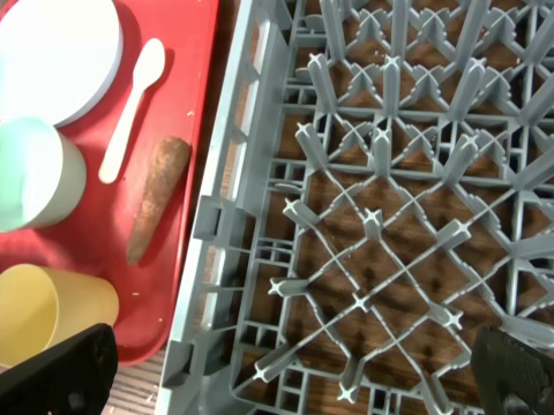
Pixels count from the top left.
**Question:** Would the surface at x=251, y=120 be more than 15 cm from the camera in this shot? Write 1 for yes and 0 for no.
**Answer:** 1

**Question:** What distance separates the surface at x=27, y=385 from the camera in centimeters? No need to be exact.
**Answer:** The distance between the camera and the surface at x=27, y=385 comes out to 7 cm.

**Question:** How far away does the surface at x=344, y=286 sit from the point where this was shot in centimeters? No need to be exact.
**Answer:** The z-distance from the camera to the surface at x=344, y=286 is 31 cm.

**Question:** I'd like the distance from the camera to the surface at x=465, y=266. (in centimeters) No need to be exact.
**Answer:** The distance from the camera to the surface at x=465, y=266 is 27 cm.

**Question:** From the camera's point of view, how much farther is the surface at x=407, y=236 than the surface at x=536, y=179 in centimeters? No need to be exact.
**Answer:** The extra depth of the surface at x=407, y=236 over the surface at x=536, y=179 is 5 cm.

